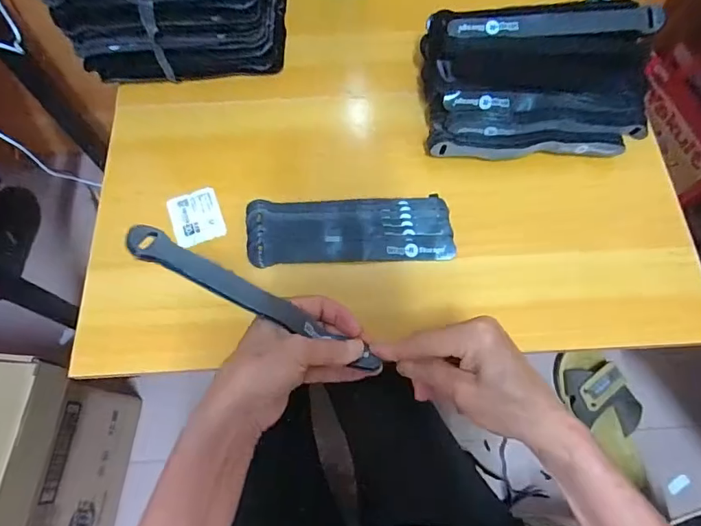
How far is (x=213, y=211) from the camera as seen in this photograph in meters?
0.47

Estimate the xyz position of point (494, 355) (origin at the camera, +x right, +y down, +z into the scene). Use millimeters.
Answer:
(93, 59, 294)

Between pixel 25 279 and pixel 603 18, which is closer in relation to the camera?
pixel 603 18

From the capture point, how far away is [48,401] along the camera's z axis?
0.58 metres

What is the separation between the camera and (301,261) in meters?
0.45

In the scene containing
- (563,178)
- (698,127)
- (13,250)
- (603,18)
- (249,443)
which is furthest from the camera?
(13,250)

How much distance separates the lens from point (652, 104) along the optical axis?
851 mm

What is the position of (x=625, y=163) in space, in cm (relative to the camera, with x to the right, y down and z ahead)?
(29.8, -10.7, 49.5)

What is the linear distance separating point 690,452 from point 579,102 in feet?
2.53

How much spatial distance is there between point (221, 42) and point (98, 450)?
652mm

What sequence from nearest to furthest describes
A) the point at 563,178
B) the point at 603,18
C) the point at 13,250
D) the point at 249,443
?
1. the point at 249,443
2. the point at 603,18
3. the point at 563,178
4. the point at 13,250

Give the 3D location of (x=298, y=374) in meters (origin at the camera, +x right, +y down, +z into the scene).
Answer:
(-0.034, 0.074, 0.301)

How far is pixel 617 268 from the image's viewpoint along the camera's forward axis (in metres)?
0.44

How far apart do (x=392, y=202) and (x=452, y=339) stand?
0.20 meters

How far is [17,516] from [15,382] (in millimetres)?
157

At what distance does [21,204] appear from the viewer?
102.7cm

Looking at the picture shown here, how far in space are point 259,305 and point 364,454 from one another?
0.973 feet

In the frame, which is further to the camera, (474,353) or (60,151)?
(60,151)

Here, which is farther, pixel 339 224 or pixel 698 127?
pixel 698 127

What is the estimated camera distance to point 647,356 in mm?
883

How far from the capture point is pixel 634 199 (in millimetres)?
475

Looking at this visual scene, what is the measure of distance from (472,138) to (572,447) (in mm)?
309

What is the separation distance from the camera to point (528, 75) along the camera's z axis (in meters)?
0.46
